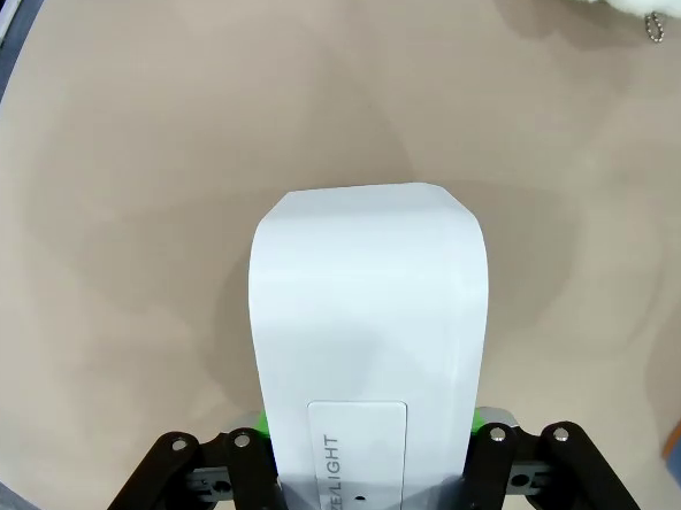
Depth check: is the smooth white rounded-block digital clock at x=368, y=331 in front of pixel x=41, y=20 from the camera's point of view? Yes or no?
Yes.
what is distance of pixel x=183, y=134 to the camera
Tell me briefly.
Approximately 0.132 m.
Next, the distance between the smooth white rounded-block digital clock at x=368, y=331 and pixel x=183, y=134. Tell me briefly.
Just about 0.095 m.
How much distance separates the camera from pixel x=675, y=105? Tell me briefly.
That's 0.134 m.
0.04 m — is pixel x=181, y=464 closer than that to the camera? Yes or no?
No.
